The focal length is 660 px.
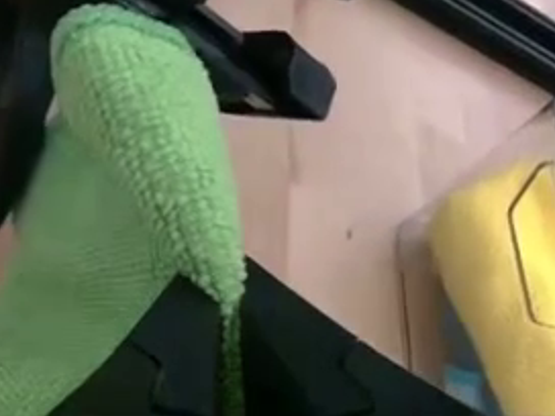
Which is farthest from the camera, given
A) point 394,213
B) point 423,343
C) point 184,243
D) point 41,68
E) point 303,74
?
point 394,213

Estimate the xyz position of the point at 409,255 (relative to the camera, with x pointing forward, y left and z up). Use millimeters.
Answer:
(363, -66, -24)

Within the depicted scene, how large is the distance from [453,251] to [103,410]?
280 mm

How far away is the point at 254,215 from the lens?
31.2 centimetres

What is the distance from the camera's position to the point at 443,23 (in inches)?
20.09

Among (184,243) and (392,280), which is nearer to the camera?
(184,243)

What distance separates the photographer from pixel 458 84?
49.1cm

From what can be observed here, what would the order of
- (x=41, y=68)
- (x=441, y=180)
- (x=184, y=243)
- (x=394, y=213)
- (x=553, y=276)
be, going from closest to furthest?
(x=184, y=243)
(x=41, y=68)
(x=553, y=276)
(x=394, y=213)
(x=441, y=180)

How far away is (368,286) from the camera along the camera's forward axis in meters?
0.337

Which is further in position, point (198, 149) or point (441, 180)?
point (441, 180)

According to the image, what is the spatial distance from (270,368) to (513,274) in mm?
239

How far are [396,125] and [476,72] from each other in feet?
0.429

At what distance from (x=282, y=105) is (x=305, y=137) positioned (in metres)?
0.131

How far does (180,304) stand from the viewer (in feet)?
0.279

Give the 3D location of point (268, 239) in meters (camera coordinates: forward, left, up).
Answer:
(0.311, 0.005, -0.014)

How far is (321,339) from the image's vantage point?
7.8 centimetres

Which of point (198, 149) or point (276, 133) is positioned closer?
point (198, 149)

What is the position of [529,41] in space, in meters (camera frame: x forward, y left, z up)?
(0.544, -0.189, 0.129)

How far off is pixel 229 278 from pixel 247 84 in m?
0.138

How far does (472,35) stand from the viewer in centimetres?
51.9

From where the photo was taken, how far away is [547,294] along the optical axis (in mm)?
283

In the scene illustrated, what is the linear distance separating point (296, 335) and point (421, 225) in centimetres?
30.9

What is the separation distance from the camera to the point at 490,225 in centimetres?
31.1
